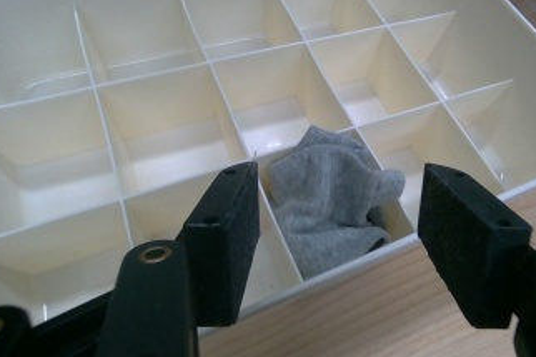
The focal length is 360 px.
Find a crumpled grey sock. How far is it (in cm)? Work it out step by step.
Pixel: (328, 199)
Edge pixels: (277, 218), (381, 170)
Apparent size = √((381 − 277)² + (218 − 170)²) = 115 px
Physical size ≈ 5.2 cm
Distance = focal length × physical size / apparent size = 360 × 5.2 / 115 = 16.3 cm
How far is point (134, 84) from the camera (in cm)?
18.1
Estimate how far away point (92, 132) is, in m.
0.195
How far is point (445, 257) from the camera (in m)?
0.088
